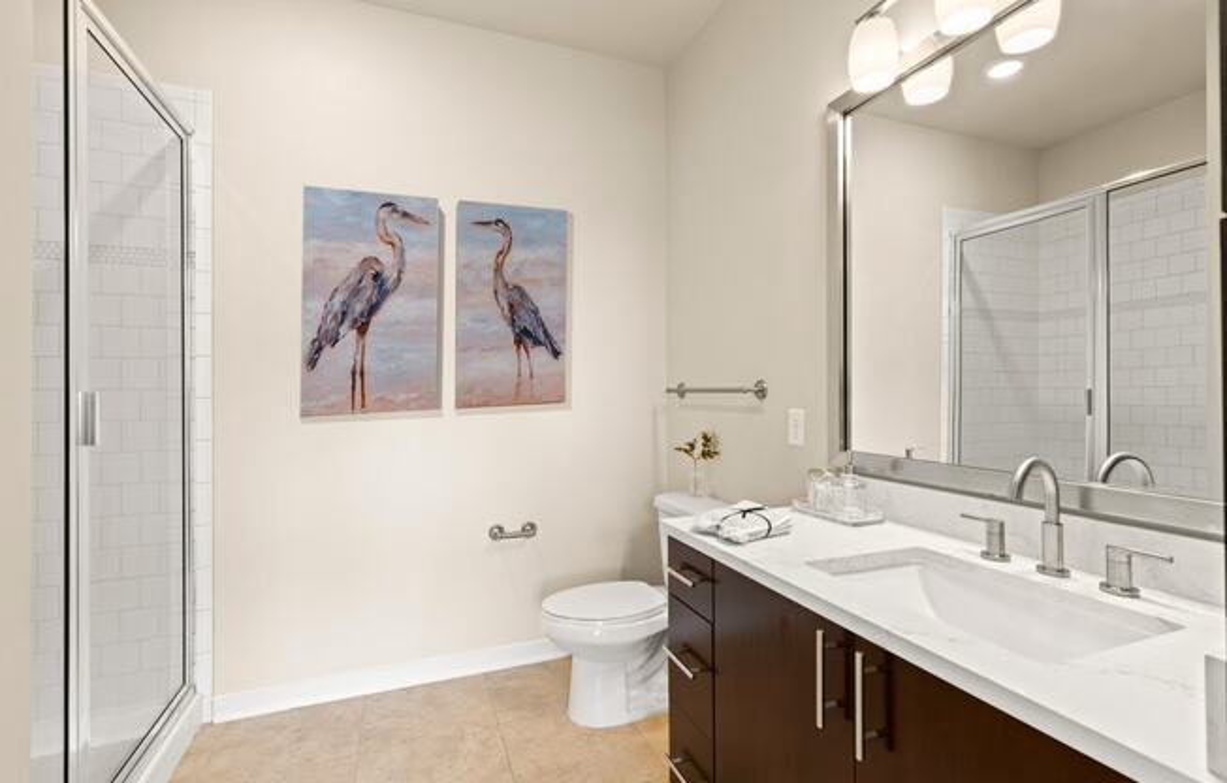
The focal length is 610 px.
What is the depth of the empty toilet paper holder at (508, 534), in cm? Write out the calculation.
Edges: (487, 533), (538, 529)
Physical size: about 20.9 cm
Apparent size = sqrt((538 - 487)^2 + (533 - 529)^2) = 51 px
Distance from the camera = focal length * physical size / apparent size = 610 * 20.9 / 51 = 250.0 cm
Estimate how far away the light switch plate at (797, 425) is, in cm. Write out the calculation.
Edges: (796, 408), (796, 446)
Physical size: about 11.9 cm
Apparent size = 446 - 408 = 38 px
Distance from the camera = focal length * physical size / apparent size = 610 * 11.9 / 38 = 191.0 cm
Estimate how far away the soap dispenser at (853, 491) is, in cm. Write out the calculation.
Edges: (850, 453), (856, 520)
Physical size: about 17.0 cm
Apparent size = sqrt((856 - 850)^2 + (520 - 453)^2) = 67 px
Distance from the camera = focal length * physical size / apparent size = 610 * 17.0 / 67 = 154.8 cm
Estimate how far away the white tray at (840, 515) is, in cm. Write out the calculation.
Edges: (790, 508), (884, 521)
Physical size: about 23.5 cm
Apparent size = sqrt((884 - 790)^2 + (521 - 508)^2) = 95 px
Distance from the camera = focal length * physical size / apparent size = 610 * 23.5 / 95 = 150.9 cm
